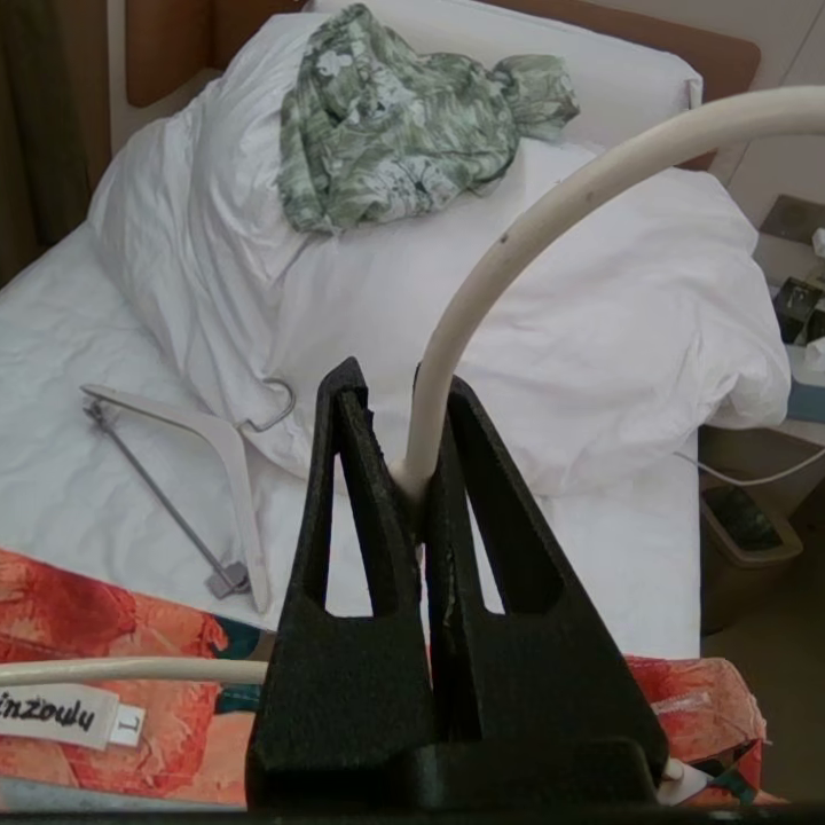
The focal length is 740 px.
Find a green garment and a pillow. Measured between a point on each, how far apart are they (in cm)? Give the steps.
Green garment: pixel (403, 124), depth: about 95.6 cm
Pillow: pixel (638, 84), depth: about 125.4 cm
Offset in the image plane: about 46.4 cm
Depth offset = 125.4 - 95.6 = 29.8 cm
Straight-line distance = sqrt(offset in the image plane^2 + depth offset^2) = sqrt(46.4^2 + 29.8^2) = 55.1 cm
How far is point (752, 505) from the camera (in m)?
1.504
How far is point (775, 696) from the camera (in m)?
1.533
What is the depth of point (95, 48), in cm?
180.2
